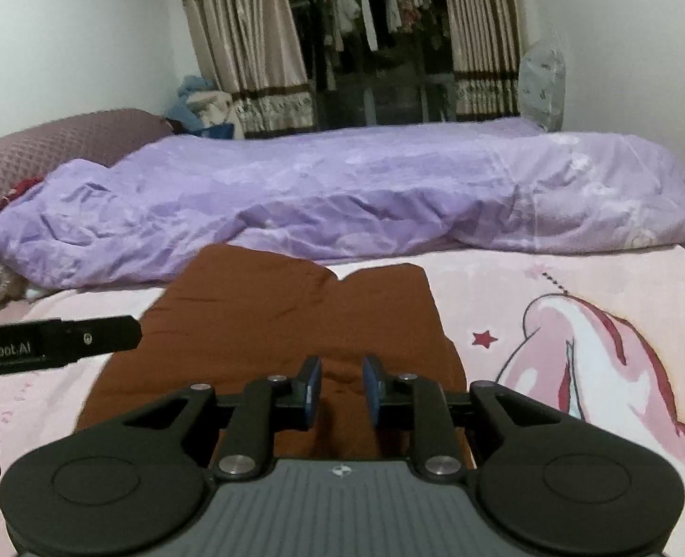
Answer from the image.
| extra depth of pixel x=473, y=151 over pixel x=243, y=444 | 60.0 cm |
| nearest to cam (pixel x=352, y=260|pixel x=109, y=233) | pixel x=352, y=260 |
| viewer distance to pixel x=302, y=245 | 54.4 cm |
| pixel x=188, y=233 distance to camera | 58.6 cm |
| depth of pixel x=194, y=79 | 225.6 cm |
